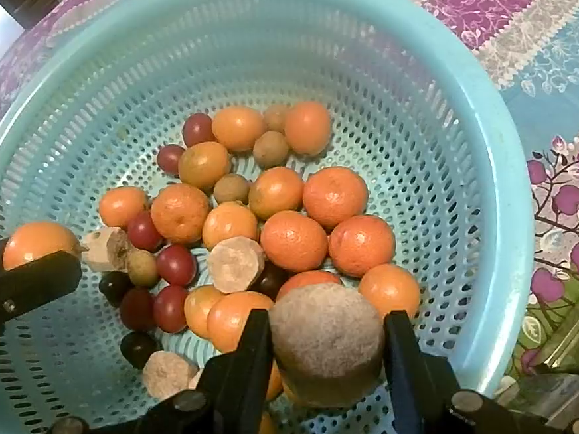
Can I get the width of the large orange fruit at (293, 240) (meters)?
About 0.043 m, judging by the image.
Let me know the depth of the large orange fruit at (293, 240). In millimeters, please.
The large orange fruit at (293, 240) sits about 244 mm away.
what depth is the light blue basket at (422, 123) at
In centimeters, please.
About 22.2 cm from the camera.
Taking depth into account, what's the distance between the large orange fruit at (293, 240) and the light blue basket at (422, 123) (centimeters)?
10.2 cm or so.
